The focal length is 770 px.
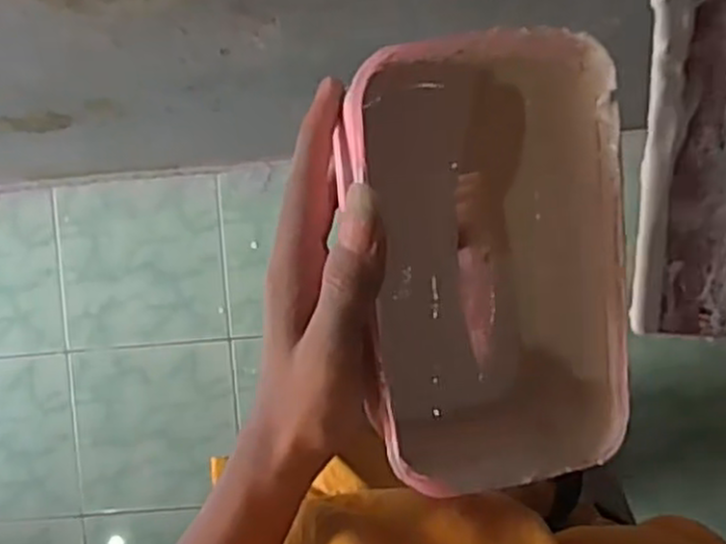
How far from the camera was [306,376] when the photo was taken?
0.310 meters

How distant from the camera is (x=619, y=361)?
346mm

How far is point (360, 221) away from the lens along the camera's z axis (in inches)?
11.64

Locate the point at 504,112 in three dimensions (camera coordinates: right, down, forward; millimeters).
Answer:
(67, -75, 386)

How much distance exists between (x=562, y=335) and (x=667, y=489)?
1051 mm

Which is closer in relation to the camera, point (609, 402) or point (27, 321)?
point (609, 402)

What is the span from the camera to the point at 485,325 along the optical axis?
1.305 feet

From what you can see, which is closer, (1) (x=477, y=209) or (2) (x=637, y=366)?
(1) (x=477, y=209)

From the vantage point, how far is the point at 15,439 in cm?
134.9

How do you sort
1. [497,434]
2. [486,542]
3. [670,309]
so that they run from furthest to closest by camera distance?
1. [497,434]
2. [486,542]
3. [670,309]

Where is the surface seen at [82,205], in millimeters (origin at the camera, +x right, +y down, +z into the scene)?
(-494, -113, 1358)

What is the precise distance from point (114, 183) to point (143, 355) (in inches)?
11.97

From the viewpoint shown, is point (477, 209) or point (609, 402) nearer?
point (609, 402)

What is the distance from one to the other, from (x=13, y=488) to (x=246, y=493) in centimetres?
122.4

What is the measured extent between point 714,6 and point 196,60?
0.664 meters

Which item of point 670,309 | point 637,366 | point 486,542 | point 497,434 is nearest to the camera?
point 670,309

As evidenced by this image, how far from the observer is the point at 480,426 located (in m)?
0.376

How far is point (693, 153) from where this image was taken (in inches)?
11.74

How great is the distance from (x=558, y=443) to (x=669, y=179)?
129 millimetres

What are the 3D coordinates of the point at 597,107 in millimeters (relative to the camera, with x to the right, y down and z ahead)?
(95, -65, 329)

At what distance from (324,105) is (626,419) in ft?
0.627

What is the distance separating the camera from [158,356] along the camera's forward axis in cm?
133.3

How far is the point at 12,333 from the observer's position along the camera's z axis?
1.362 metres
